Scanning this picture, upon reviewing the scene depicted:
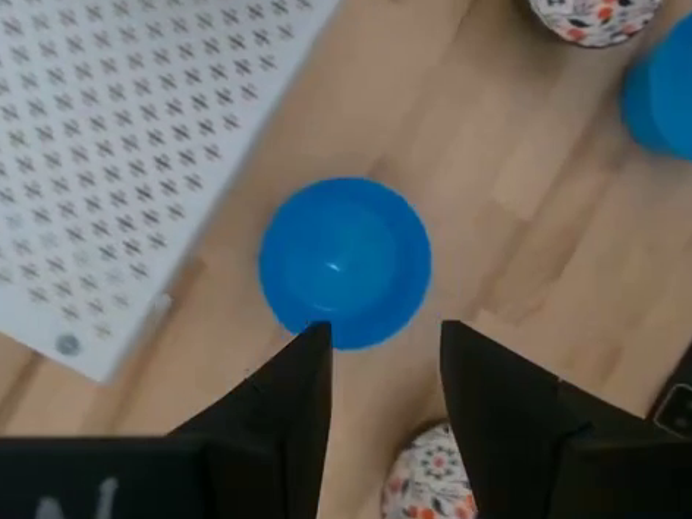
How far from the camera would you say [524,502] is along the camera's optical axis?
6.8cm

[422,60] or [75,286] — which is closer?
[75,286]

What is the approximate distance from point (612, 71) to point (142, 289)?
15.70 inches

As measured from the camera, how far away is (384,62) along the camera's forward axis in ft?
1.187

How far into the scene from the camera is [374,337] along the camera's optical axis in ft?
1.105

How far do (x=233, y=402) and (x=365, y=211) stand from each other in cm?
30.4

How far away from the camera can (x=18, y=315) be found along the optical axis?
0.693 ft

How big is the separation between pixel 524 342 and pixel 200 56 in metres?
0.332

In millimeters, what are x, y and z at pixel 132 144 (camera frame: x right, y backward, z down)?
(-96, -213, -52)

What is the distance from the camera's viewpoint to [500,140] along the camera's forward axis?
382 millimetres

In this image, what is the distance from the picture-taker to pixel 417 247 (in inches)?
13.49

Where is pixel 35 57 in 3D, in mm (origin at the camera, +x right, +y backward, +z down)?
(-134, -203, -87)

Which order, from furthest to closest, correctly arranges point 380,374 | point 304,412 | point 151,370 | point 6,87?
1. point 380,374
2. point 151,370
3. point 6,87
4. point 304,412

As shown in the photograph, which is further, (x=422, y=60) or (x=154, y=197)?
(x=422, y=60)

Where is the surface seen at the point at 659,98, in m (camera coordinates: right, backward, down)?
(0.264, -0.398, -0.136)

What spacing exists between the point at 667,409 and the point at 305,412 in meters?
0.462

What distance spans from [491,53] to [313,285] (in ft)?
0.757

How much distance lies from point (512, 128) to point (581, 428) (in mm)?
363

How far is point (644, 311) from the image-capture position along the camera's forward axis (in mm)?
420

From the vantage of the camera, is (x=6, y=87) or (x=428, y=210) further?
(x=428, y=210)

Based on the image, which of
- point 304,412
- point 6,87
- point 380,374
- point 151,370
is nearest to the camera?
point 304,412

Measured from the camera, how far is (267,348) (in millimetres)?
369

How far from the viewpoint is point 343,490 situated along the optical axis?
391mm
